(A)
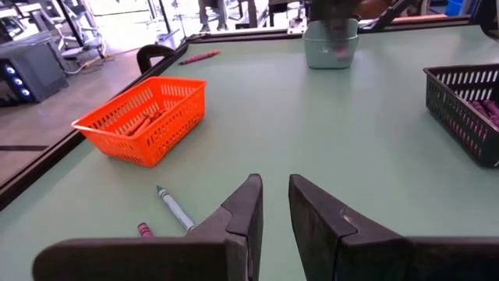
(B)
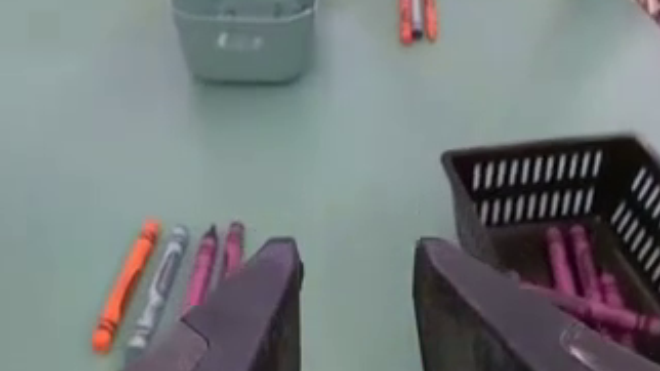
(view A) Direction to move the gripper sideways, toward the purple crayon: left.
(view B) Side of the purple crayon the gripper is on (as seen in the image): left
